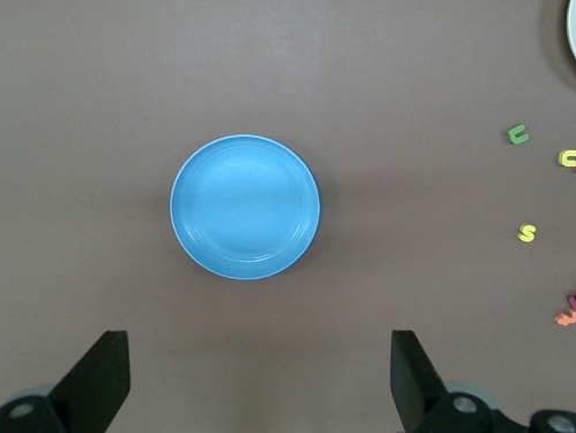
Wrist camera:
Operator: How far would my fingertips travel in a straight line to get to the blue plate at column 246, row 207 (m)? Tell me briefly.
Robot: Distance is 0.447m.
